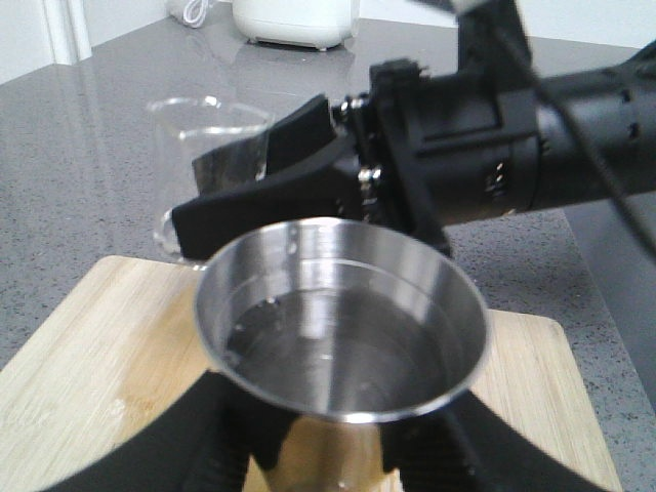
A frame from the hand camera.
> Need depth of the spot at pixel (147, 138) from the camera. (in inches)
20.2 inches
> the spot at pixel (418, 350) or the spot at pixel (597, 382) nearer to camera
The spot at pixel (418, 350)
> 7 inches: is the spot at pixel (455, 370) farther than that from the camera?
No
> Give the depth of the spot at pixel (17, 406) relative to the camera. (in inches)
8.9 inches
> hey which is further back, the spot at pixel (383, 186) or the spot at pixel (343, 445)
The spot at pixel (383, 186)
